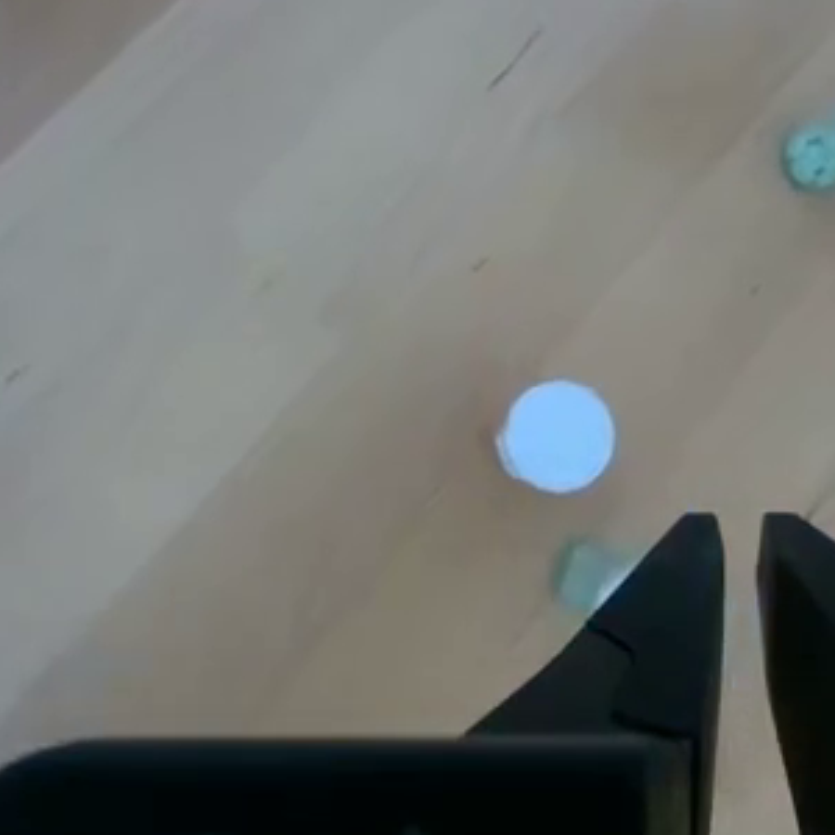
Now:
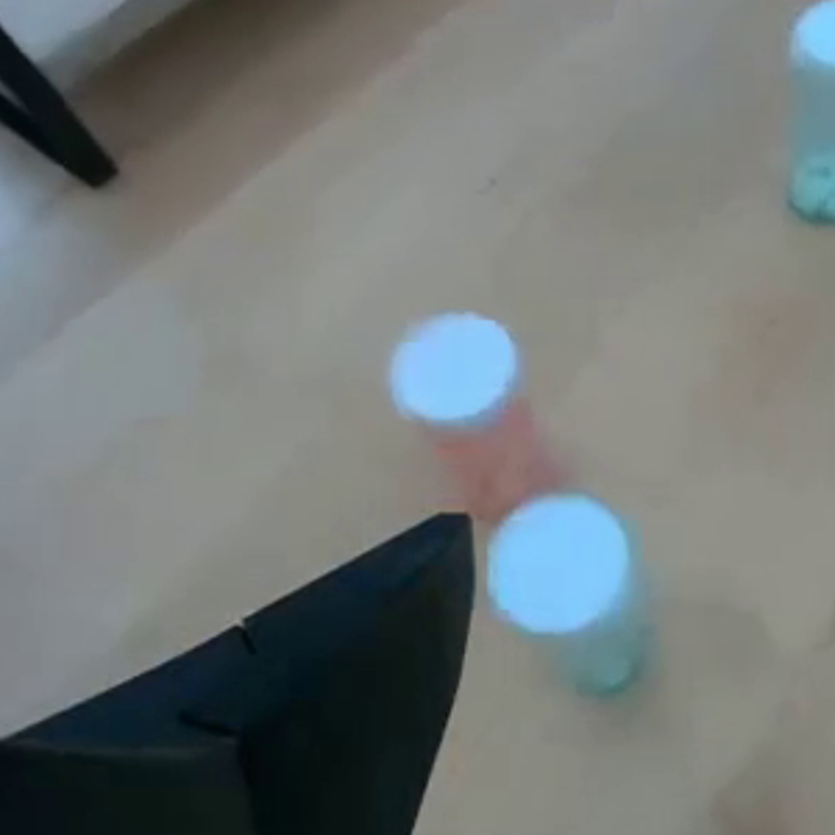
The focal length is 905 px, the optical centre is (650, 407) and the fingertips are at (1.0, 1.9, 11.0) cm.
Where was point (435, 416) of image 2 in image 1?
[548, 490]
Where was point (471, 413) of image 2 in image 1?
[577, 488]
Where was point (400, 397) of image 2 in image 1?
[513, 466]
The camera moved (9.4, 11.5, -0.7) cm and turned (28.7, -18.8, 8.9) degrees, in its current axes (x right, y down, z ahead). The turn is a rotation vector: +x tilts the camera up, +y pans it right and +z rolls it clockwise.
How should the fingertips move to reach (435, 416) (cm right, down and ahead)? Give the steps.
Match in image 1: (548, 490)
Lens distortion: small
Without the rotation = (548, 490) rotated by (-28.7, 18.8, -8.9) degrees = (924, 1020)
Parallax in y = 1020 - 416 = 604 px
Pixels from centre = 1020 - 407 = 613 px
Depth = (focal length * move down - pixels from centre * move ahead) / parallax = (905 * 11.5 - 613 * (-0.7)) / 604 = (10407.5 - (-429.1)) / 604 = 10836.6 / 604 = 17.9 cm
Right of the camera = (x - centre x) * depth / focal length = (435 - 650) * 17.9 / 905 = -4.3 cm
Down from the camera = (y - centre y) * depth / focal length = (416 - 407) * 17.9 / 905 = 0.2 cm
From the fingertips = (right, down, depth) - fingertips = (-4.3, 0.2, 17.9) - (1.0, 1.9, 11.0) = (-5.3, -1.7, 6.9) cm
Between the fingers? no
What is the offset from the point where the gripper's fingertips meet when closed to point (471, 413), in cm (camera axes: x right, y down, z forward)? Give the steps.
Match in image 1: (577, 488)
Lens distortion: small
Without the rotation = (577, 488) rotated by (-28.7, 18.8, -8.9) degrees = (960, 1016)
Parallax in y = 1016 - 413 = 603 px
Pixels from centre = 1016 - 407 = 609 px
Depth = (focal length * move down - pixels from centre * move ahead) / parallax = (905 * 11.5 - 609 * (-0.7)) / 603 = (10407.5 - (-426.3)) / 603 = 10833.8 / 603 = 18.0 cm
Right of the camera = (x - centre x) * depth / focal length = (471 - 650) * 18.0 / 905 = -3.6 cm
Down from the camera = (y - centre y) * depth / focal length = (413 - 407) * 18.0 / 905 = 0.1 cm
From the fingertips = (right, down, depth) - fingertips = (-3.6, 0.1, 18.0) - (1.0, 1.9, 11.0) = (-4.6, -1.8, 7.0) cm
Between the fingers? no
